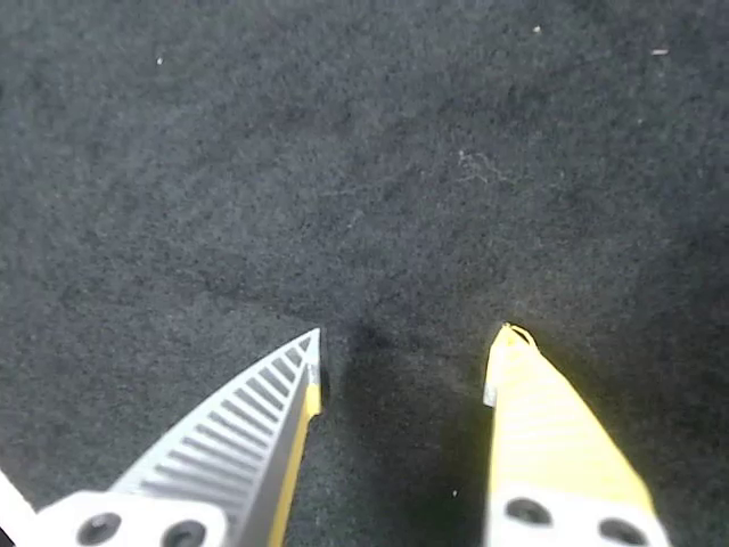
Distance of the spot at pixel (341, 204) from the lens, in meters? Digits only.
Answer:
0.127
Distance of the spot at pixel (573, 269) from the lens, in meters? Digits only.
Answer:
0.122
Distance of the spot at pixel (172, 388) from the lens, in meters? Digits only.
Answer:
0.136
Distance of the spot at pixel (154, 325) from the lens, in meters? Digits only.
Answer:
0.135
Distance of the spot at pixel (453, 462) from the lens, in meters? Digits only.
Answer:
0.130
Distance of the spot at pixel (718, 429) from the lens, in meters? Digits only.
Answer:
0.122
